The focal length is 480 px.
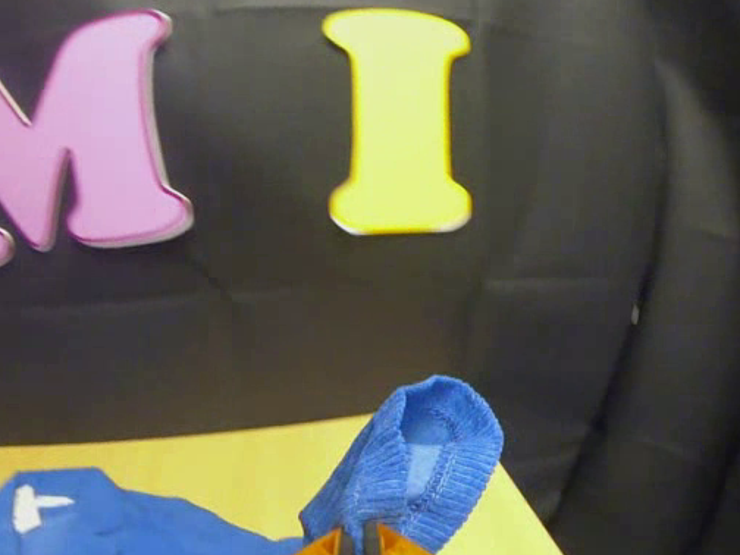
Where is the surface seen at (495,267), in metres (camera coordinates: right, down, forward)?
(0.162, -0.017, 0.596)

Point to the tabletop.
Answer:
(232, 470)

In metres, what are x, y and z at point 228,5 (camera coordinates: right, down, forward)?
(-0.153, -0.362, 0.436)

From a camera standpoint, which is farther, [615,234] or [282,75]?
[615,234]

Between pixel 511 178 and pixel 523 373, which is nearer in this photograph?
pixel 511 178

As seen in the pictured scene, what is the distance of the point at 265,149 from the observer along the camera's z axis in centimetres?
49.0

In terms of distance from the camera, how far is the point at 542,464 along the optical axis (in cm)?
72.6

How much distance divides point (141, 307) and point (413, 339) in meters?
0.351

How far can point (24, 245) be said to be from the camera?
1.509 feet

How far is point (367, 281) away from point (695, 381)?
0.536m

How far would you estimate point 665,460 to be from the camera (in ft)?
1.972

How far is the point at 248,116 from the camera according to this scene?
0.475 m

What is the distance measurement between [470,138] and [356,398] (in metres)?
0.419

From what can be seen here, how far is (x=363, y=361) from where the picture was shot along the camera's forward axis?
0.614 meters

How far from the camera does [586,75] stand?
21.41 inches

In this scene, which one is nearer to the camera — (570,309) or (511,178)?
(511,178)

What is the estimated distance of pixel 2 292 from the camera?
47.2 centimetres

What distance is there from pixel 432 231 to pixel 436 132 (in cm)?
13.5
